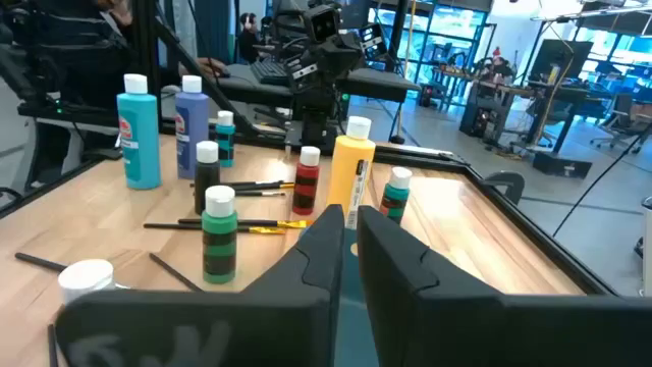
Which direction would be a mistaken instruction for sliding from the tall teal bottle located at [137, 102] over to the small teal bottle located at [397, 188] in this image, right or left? Left
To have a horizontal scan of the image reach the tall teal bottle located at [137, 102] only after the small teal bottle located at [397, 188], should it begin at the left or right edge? Right
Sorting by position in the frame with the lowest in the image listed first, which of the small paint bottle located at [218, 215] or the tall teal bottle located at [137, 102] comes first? The small paint bottle
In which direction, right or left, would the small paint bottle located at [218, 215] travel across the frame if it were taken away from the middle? Left
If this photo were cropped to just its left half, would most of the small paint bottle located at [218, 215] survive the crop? Yes
